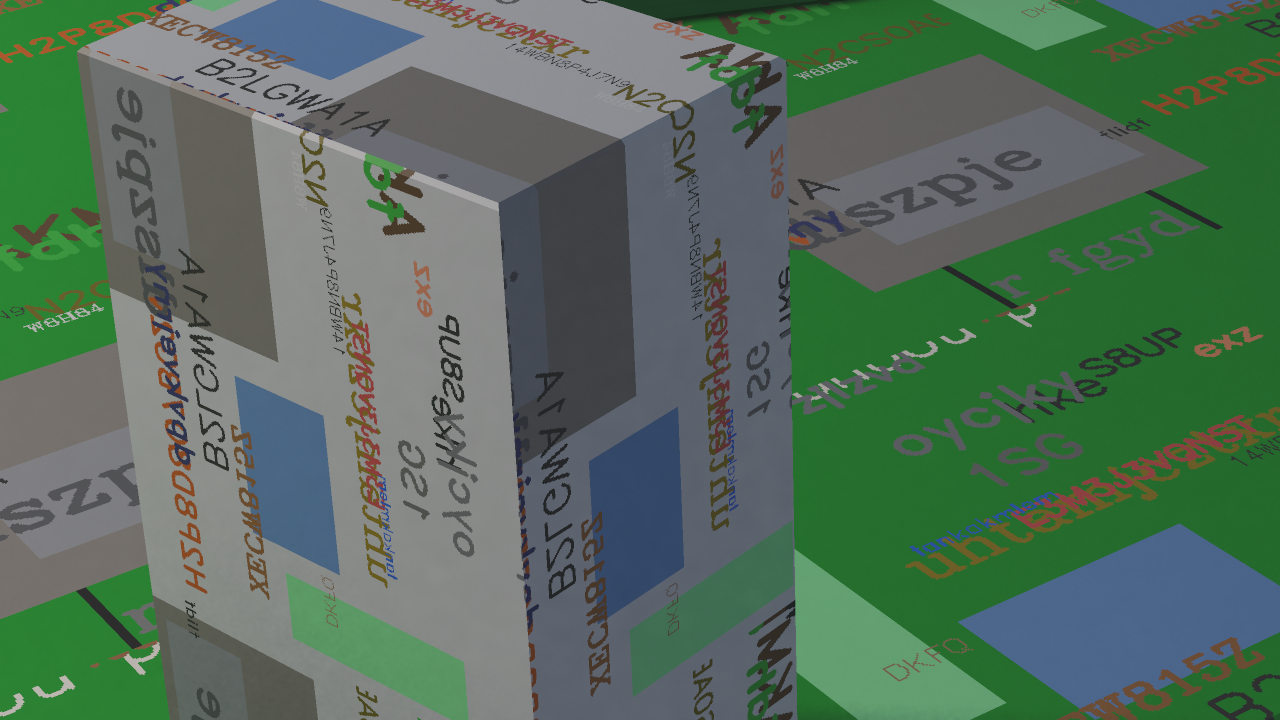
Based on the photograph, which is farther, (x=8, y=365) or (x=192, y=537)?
(x=8, y=365)

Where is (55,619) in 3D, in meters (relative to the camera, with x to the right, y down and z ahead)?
(-0.121, 0.054, 0.641)

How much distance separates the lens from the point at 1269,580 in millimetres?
636

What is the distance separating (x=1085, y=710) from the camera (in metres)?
0.60

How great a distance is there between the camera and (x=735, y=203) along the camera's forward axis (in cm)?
48.2

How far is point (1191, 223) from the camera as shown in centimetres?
77.5

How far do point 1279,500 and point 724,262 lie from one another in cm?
22.1

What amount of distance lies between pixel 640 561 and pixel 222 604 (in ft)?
0.27

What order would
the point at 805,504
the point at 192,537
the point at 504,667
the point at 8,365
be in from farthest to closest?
the point at 8,365 > the point at 805,504 > the point at 192,537 > the point at 504,667

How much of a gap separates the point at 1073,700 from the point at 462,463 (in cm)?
18.1

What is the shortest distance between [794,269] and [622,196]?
0.30 meters

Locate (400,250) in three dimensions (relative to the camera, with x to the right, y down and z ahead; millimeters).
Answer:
(-35, -16, 458)

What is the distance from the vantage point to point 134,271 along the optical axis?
0.51 m

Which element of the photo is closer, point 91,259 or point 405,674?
point 405,674

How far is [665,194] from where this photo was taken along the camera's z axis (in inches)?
18.41

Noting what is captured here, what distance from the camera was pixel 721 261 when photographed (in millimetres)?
484

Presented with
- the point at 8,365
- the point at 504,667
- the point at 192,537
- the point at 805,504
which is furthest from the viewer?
the point at 8,365

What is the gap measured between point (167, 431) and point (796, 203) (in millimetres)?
302

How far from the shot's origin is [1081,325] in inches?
28.83

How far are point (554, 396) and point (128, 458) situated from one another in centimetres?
25.6

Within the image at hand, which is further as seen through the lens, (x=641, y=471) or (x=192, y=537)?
(x=192, y=537)

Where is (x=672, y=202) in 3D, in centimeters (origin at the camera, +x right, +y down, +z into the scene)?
(0.5, -2.4, 46.9)

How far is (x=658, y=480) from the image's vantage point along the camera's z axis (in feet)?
1.60
